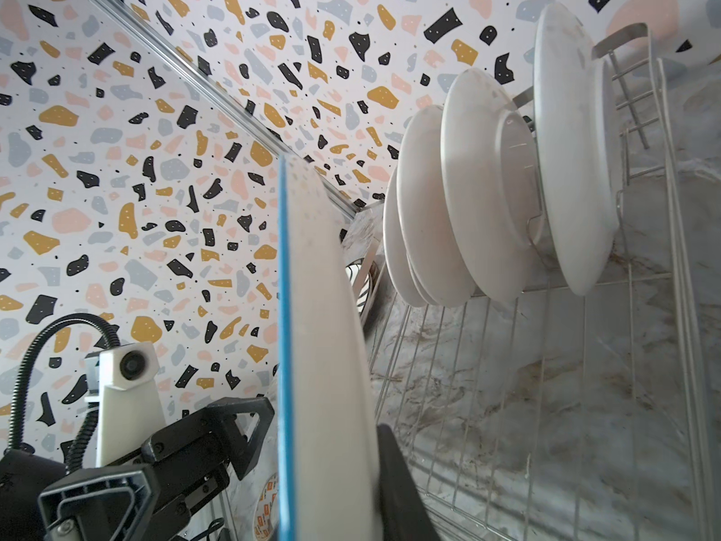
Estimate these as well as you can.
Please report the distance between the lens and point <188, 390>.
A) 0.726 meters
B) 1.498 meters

A

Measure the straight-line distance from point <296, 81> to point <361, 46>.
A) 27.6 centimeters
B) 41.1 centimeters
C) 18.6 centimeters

C

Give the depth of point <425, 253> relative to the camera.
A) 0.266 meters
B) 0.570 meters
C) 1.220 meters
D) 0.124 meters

A

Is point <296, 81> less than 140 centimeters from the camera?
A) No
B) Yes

B

